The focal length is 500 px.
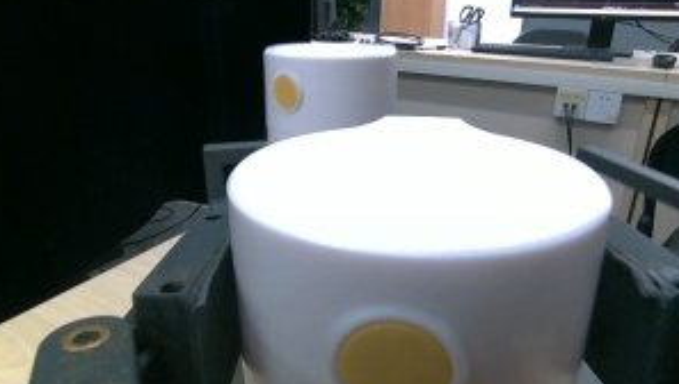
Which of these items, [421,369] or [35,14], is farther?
[35,14]

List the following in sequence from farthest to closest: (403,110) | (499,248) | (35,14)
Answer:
(403,110), (35,14), (499,248)

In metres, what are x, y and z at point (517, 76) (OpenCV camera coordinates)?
(0.528, -0.341, 1.458)

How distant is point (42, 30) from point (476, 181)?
1443mm

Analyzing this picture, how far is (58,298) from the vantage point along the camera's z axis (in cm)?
49.4

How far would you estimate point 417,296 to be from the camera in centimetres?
6.0

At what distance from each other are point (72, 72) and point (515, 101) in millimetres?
1246

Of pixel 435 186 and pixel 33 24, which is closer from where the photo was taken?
pixel 435 186

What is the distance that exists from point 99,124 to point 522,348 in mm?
1539

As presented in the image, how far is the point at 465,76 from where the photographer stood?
153.6 cm

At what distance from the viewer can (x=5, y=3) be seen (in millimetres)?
1171

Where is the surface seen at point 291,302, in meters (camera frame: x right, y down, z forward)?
(-0.006, 0.015, 0.067)

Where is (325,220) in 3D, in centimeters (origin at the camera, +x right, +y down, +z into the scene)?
(-0.2, 0.4, 6.5)

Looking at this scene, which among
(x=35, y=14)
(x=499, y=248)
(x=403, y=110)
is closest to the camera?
(x=499, y=248)

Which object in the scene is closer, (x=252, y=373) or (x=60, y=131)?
(x=252, y=373)

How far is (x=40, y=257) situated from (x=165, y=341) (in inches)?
59.12

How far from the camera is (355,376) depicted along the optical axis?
6.5 centimetres

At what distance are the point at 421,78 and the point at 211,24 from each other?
0.682m

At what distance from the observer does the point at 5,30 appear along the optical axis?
1182mm

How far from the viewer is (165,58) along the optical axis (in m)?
1.549

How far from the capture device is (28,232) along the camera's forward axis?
1.313m

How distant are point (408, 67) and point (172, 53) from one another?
74.2 cm

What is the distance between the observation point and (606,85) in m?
1.349
